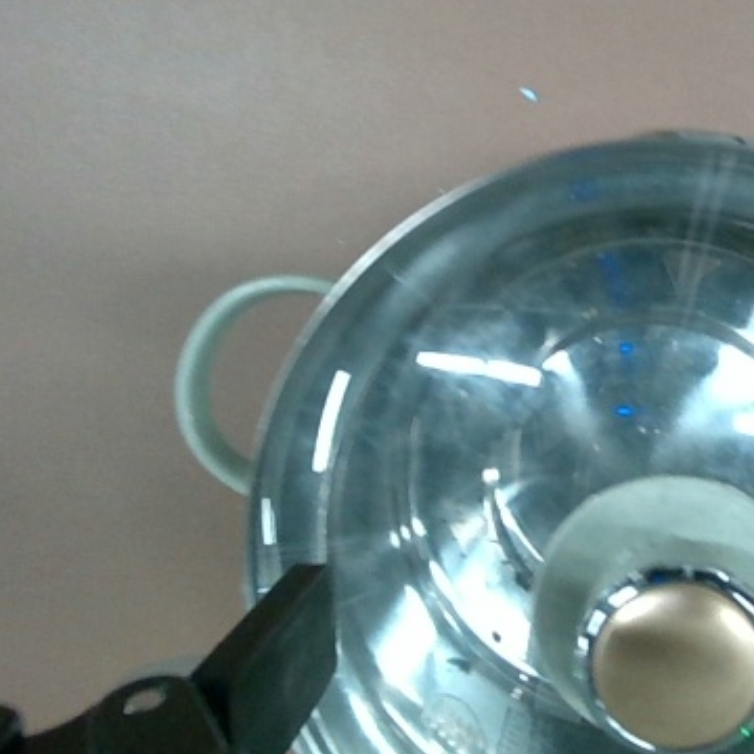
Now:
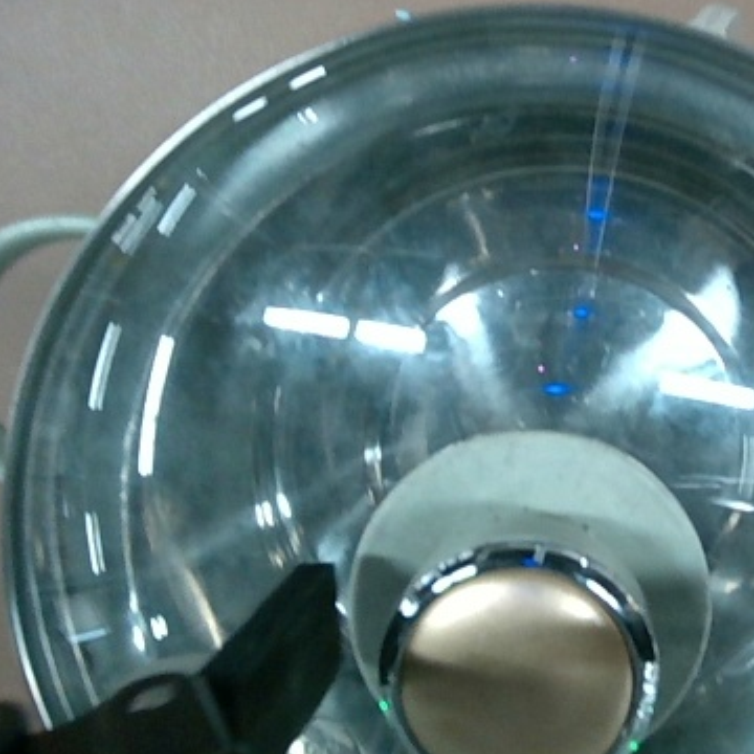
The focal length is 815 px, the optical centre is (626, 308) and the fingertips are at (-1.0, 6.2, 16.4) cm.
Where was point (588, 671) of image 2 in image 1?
[732, 659]
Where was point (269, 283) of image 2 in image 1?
[426, 334]
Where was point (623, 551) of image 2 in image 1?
[748, 571]
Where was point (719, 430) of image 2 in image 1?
out of view
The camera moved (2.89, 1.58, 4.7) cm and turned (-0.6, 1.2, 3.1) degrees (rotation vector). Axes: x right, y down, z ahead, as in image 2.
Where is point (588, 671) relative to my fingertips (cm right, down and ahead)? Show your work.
Same point in image 1: (732, 659)
Lens distortion: small
With the camera's turn undone = (732, 659) rotated by (0.6, -1.2, -3.1) degrees = (733, 642)
Disparity in x = 733 - 588 = 145 px
Pixels from centre = 733 - 626 = 107 px
Depth = (focal length * move right - pixels from centre * move ahead) / disparity = (815 * 2.89 - 107 * 4.7) / 145 = (2355.35 - 502.9) / 145 = 1852.45 / 145 = 12.8 cm
Right of the camera = (x - centre x) * depth / focal length = (588 - 626) * 12.8 / 815 = -0.6 cm
Down from the camera = (y - centre y) * depth / focal length = (671 - 308) * 12.8 / 815 = 5.7 cm
Offset = (right, down, depth) - fingertips = (-0.6, 5.7, 12.8) - (-1.0, 6.2, 16.4) = (0.4, -0.5, -3.6) cm
Would the fingertips close on that exact spot? maybe
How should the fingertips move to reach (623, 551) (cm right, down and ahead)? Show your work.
Same point in image 1: (748, 571)
Lens distortion: small
With the camera's turn undone = (748, 571) rotated by (0.6, -1.2, -3.1) degrees = (744, 554)
Disparity in x = 744 - 623 = 121 px
Pixels from centre = 744 - 626 = 118 px
Depth = (focal length * move right - pixels from centre * move ahead) / disparity = (815 * 2.89 - 118 * 4.7) / 121 = (2355.35 - 554.6) / 121 = 1800.75 / 121 = 14.9 cm
Right of the camera = (x - centre x) * depth / focal length = (623 - 626) * 14.9 / 815 = -0.1 cm
Down from the camera = (y - centre y) * depth / focal length = (551 - 308) * 14.9 / 815 = 4.4 cm
Offset = (right, down, depth) - fingertips = (-0.1, 4.4, 14.9) - (-1.0, 6.2, 16.4) = (0.9, -1.8, -1.5) cm
Would the fingertips close on that exact spot? no
